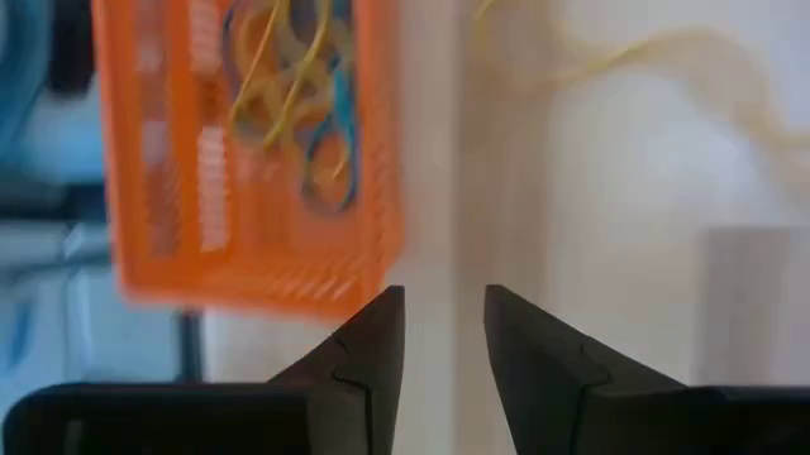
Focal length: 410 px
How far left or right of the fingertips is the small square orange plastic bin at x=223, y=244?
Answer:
9.9 centimetres left
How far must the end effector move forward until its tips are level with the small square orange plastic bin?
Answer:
8.7 centimetres
